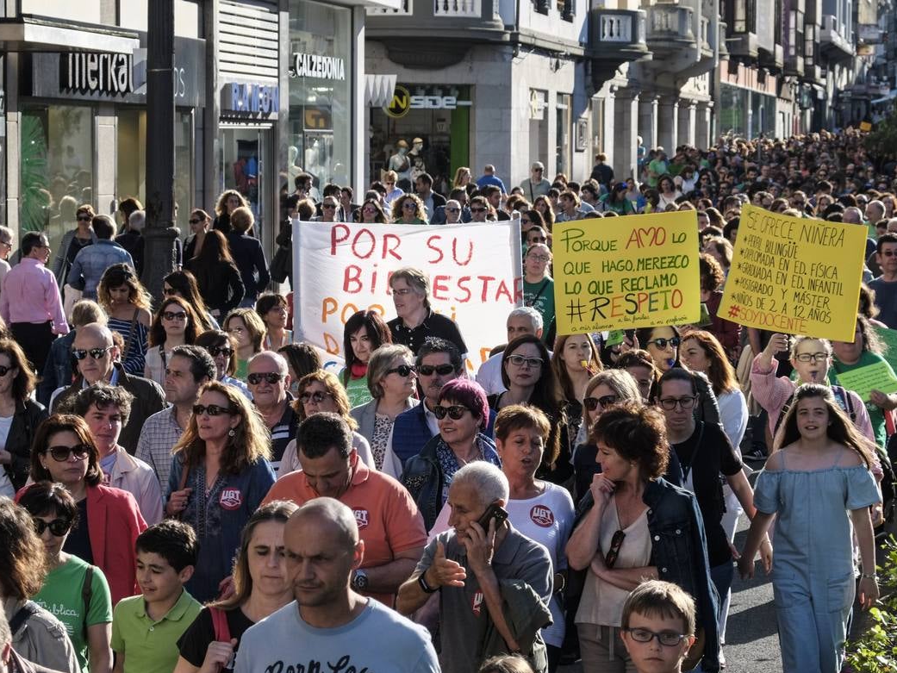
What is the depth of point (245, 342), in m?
18.339
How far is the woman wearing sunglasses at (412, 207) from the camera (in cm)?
3210.7
